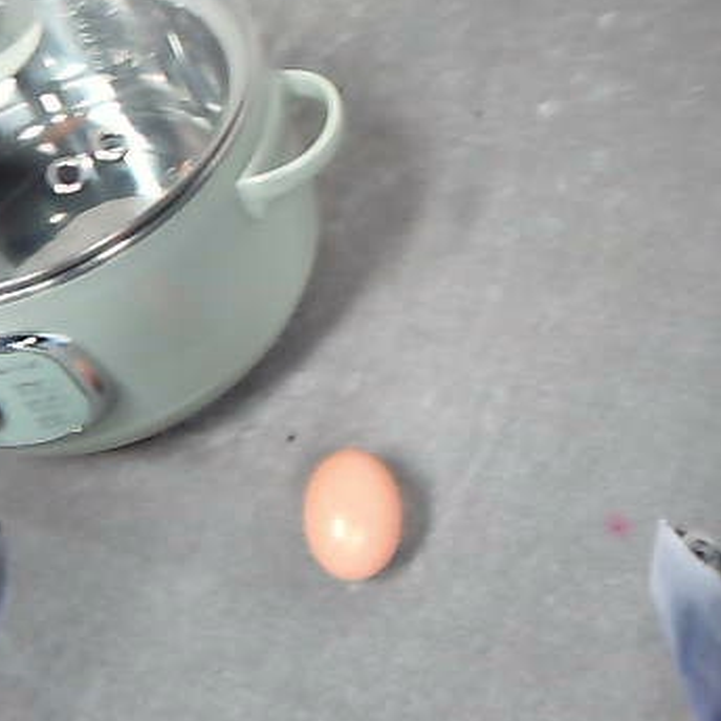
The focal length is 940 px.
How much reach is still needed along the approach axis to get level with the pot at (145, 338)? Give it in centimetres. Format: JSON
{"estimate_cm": 26.5}
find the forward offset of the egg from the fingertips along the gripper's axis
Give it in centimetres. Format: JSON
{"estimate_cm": 23.3}
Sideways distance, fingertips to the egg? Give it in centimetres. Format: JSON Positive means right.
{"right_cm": 0.3}
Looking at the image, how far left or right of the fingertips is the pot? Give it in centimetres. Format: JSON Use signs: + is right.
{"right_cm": -8.8}
